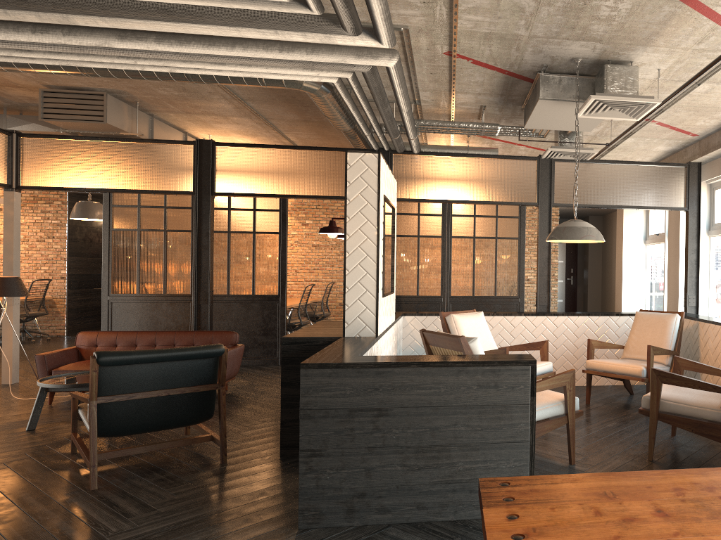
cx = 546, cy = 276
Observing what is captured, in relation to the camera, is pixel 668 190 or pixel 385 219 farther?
pixel 668 190

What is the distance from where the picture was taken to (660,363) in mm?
5765

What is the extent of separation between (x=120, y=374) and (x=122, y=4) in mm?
2132

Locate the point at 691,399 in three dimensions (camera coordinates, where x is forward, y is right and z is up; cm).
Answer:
(404, 100, -86)

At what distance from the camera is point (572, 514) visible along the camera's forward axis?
121 centimetres

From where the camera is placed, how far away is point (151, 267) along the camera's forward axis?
24.8 ft

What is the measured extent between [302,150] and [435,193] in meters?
1.60

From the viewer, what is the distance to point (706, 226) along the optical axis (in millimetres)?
8563

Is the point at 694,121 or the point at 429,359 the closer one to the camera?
the point at 429,359

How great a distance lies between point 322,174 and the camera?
6900 mm

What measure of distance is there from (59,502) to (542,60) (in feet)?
14.5

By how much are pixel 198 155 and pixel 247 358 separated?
2.69 m

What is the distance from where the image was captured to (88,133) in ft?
21.2

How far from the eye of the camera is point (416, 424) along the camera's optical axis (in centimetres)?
298

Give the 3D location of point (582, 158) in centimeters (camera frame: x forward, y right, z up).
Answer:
(734, 45, 147)

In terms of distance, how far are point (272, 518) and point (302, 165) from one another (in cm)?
483

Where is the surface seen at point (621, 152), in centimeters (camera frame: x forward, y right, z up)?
(881, 112, 185)

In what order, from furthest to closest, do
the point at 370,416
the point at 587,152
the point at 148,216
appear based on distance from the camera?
the point at 148,216 → the point at 587,152 → the point at 370,416

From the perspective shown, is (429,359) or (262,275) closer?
(429,359)

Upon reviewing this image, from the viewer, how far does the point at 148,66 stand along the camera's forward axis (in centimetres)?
422

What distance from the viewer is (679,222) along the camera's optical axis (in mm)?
8492

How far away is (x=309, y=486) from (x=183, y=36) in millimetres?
2974

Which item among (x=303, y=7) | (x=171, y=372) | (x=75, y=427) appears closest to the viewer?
(x=303, y=7)
